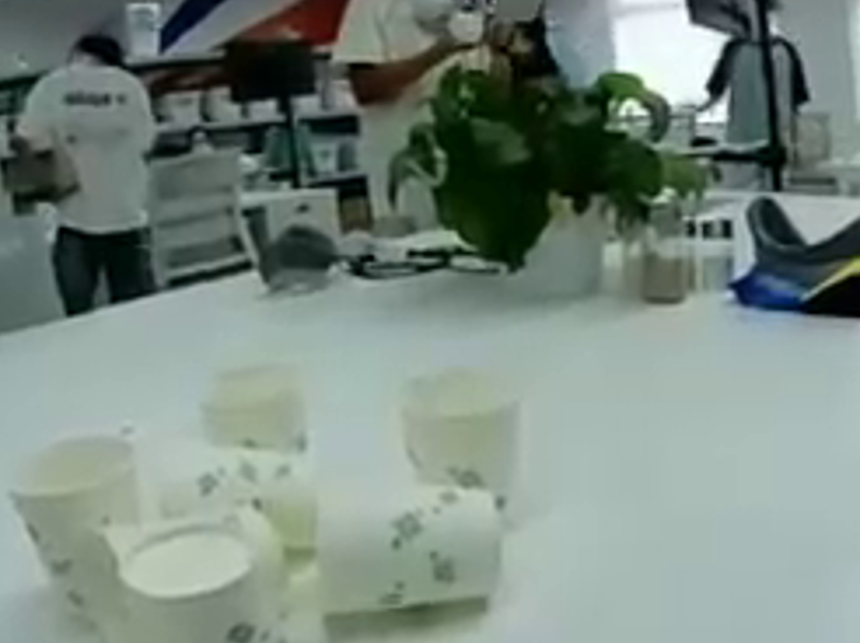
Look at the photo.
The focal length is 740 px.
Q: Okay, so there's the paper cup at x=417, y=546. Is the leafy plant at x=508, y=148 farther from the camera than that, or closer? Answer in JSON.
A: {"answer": "farther"}
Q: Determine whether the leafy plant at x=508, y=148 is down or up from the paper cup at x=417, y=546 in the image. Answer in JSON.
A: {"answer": "up"}
